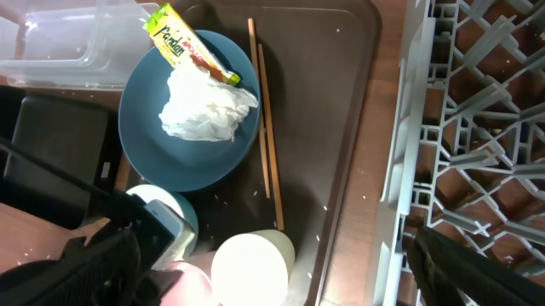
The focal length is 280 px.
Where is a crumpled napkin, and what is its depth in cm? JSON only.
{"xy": [204, 107], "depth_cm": 35.5}
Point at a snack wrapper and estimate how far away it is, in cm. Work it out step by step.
Location: (184, 47)
Endpoints: (175, 67), (202, 42)
Size in the image = √((202 - 175)² + (67 - 42)²) = 37 px
Actual size ≈ 4.8 cm
Distance from the camera = focal length · actual size / size in the image = 280 · 4.8 / 37 = 36.3 cm
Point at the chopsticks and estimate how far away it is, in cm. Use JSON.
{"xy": [270, 135], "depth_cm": 34.7}
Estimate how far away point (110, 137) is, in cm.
39.6
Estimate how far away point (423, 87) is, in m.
0.22
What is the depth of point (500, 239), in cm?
26.5
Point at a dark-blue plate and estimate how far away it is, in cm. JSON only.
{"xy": [162, 145], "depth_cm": 38.7}
